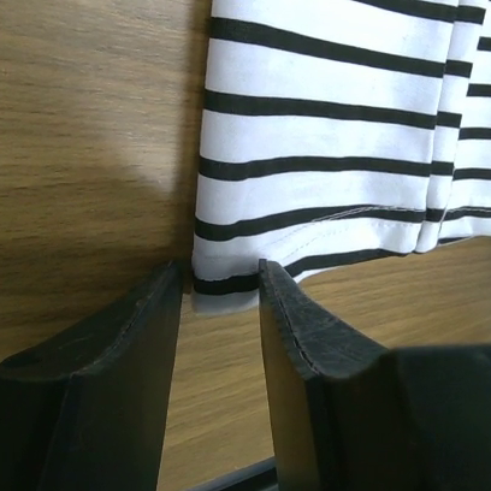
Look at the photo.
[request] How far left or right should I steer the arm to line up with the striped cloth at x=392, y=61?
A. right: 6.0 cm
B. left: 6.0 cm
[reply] A.
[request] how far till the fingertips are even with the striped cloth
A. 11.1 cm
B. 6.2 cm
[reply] B.
